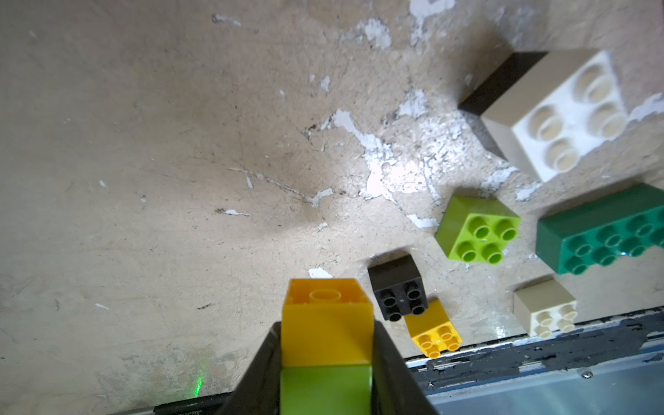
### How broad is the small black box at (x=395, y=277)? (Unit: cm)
3.1 centimeters wide.

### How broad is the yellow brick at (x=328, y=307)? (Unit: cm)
Looks like 3.1 centimeters.

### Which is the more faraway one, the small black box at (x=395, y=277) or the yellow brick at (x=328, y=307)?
The small black box.

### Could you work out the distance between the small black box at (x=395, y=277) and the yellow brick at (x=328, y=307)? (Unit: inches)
3.4 inches

